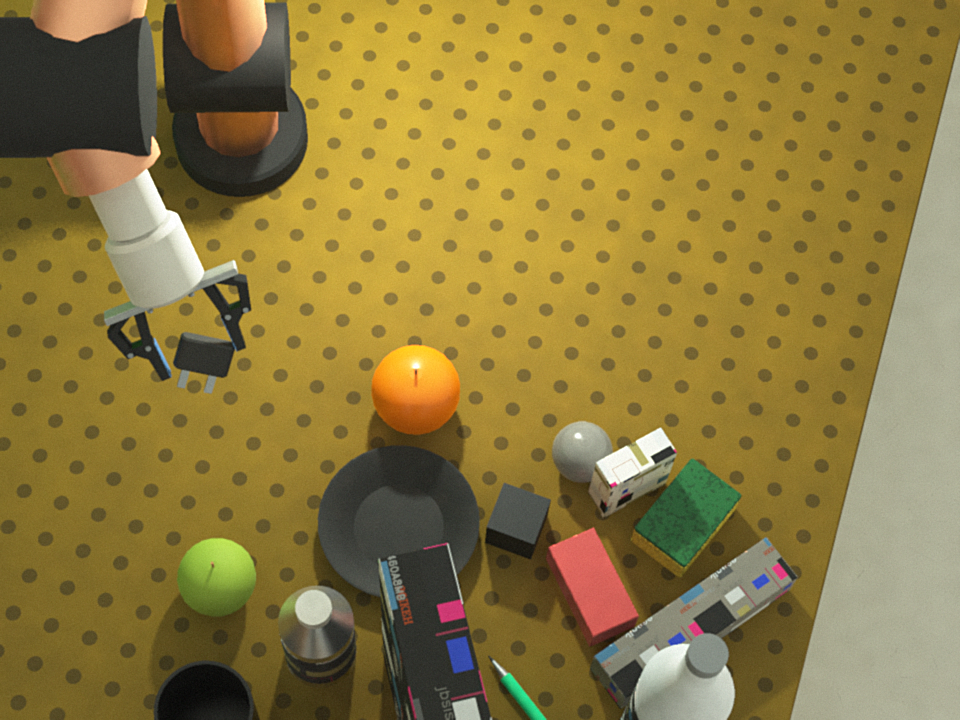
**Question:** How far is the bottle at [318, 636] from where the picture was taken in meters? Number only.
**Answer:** 1.54

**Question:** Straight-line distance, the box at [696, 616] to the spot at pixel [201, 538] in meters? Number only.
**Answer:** 0.46

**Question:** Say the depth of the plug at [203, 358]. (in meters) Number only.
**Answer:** 1.46

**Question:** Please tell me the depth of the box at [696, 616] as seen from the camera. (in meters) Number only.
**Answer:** 1.64

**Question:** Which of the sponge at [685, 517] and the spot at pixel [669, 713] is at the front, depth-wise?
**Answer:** spot at pixel [669, 713]

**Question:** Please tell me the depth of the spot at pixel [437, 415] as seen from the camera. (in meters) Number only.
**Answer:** 1.70

